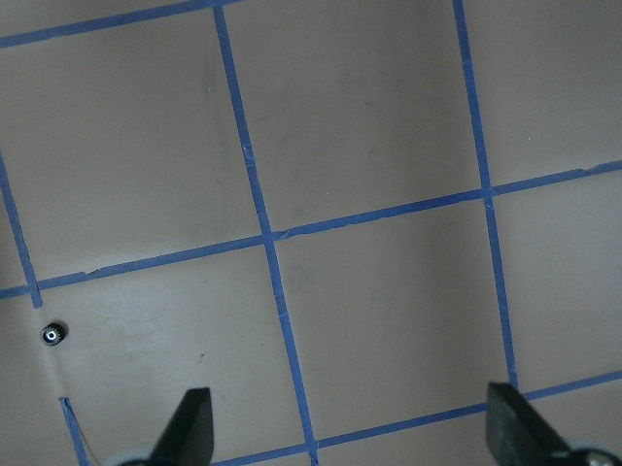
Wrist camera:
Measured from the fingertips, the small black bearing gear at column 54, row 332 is 42 cm away.
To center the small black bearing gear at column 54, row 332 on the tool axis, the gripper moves 28 cm left and 8 cm down.
